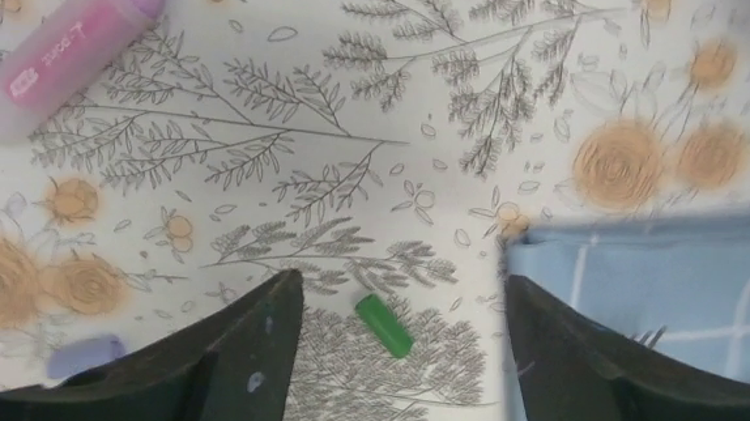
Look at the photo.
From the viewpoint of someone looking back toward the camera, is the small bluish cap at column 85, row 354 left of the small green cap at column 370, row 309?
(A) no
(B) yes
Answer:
A
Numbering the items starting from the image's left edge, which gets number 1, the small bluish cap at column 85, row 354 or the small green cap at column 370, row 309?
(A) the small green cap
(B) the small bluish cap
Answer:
B
